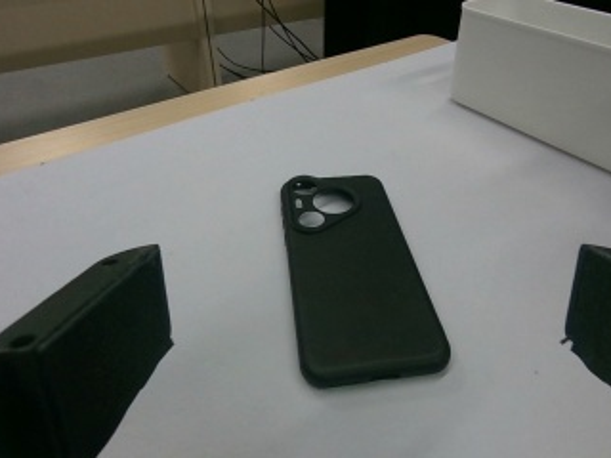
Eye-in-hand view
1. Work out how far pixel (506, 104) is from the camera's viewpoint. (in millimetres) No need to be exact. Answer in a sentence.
That's 384 millimetres.
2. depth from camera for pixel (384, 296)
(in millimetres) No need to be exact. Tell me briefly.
234 millimetres, roughly.
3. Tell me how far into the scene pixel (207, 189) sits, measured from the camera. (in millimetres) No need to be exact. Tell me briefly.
About 326 millimetres from the camera.
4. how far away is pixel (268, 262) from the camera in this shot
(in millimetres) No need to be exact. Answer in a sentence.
I'd say 268 millimetres.
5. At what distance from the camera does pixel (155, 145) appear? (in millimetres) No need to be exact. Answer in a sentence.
That's 373 millimetres.
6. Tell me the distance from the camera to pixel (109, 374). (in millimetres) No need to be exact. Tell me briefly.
Close to 69 millimetres.
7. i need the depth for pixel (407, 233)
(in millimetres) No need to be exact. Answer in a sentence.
Its depth is about 288 millimetres.
